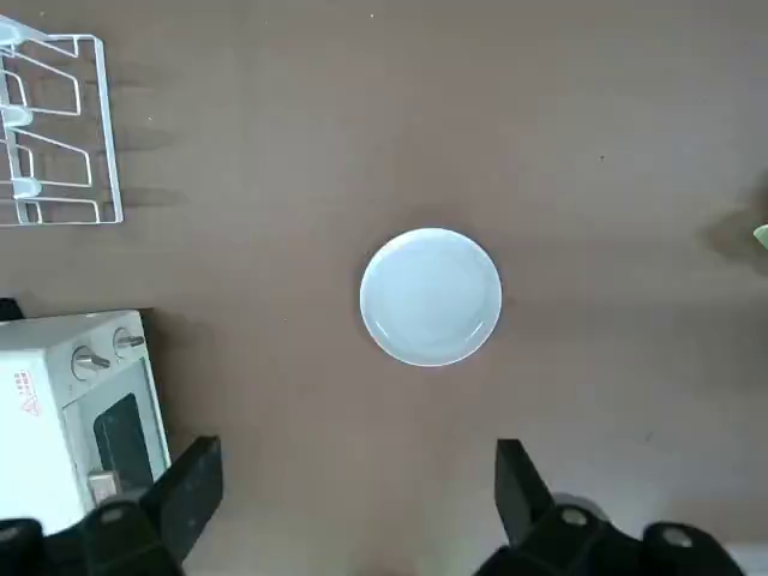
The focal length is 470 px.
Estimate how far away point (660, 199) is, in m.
0.60
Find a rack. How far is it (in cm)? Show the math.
Pixel: (84, 197)
Edge pixels: (61, 34), (61, 223)
Size in pixels = 223 - 34 = 189 px
True size ~ 23.7 cm
Distance from the camera = focal length * true size / size in pixels = 470 * 23.7 / 189 = 58.9 cm
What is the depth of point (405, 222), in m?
0.61
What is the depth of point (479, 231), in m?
0.61
